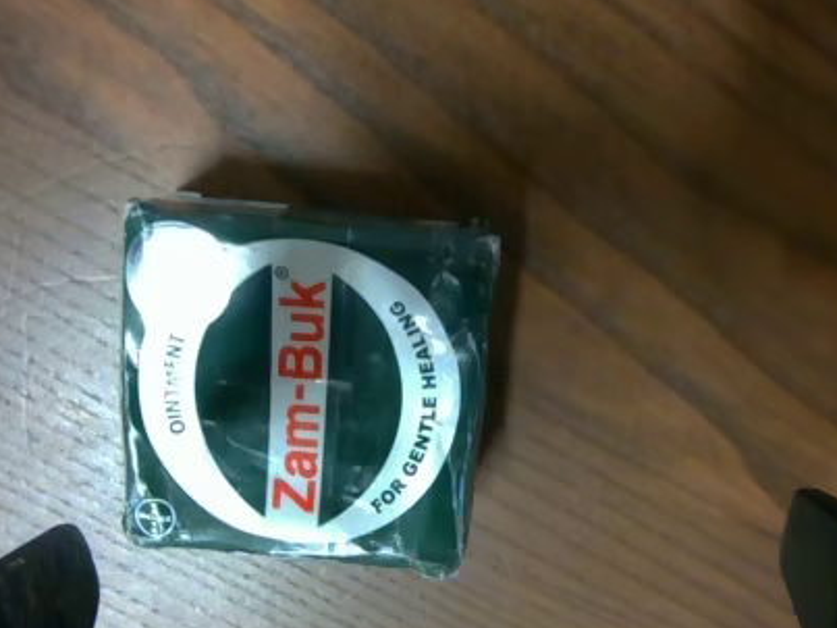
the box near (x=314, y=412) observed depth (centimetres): 11.8
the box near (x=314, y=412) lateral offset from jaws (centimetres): left: 1.8
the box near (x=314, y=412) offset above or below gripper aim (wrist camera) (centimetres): up: 0.8
